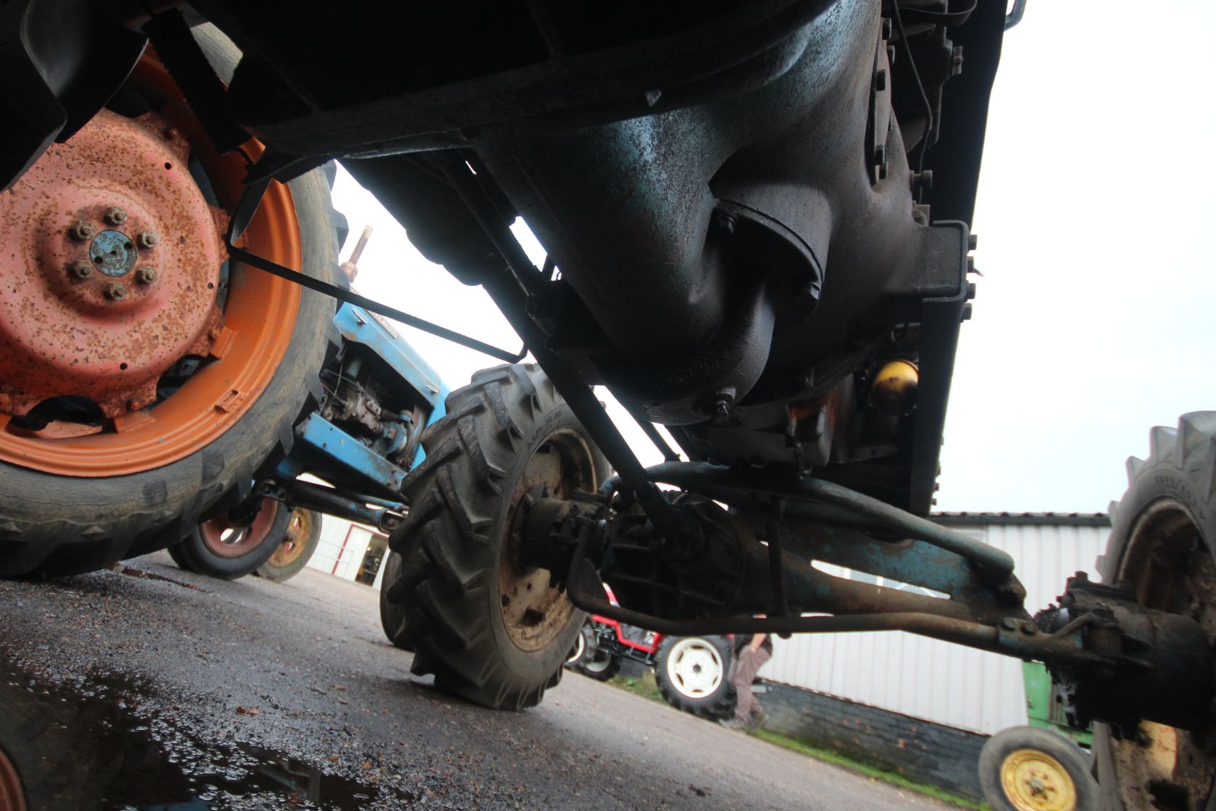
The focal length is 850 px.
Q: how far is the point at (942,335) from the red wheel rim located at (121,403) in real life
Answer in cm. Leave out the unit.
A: 164.0
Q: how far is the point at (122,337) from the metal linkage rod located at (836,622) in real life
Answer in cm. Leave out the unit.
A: 152.9
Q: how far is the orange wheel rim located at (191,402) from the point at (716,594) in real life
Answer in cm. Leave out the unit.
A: 125.3
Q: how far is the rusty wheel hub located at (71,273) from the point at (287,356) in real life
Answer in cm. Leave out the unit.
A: 54.3
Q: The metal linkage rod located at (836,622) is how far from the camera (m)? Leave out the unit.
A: 1.662
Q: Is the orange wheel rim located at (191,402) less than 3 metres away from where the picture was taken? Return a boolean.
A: True
